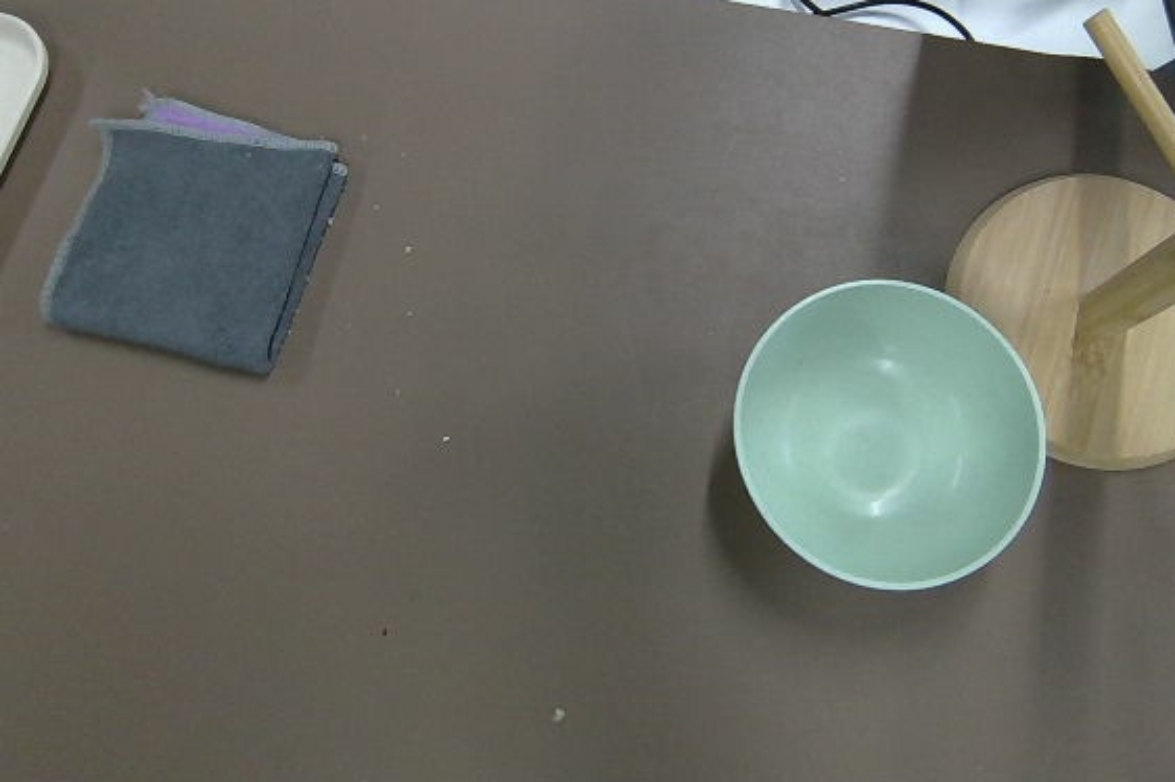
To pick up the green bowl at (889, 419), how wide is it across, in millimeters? ~134 millimeters
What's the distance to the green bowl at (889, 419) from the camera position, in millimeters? ~465 millimeters
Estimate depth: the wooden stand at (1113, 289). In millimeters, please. ~438 millimeters
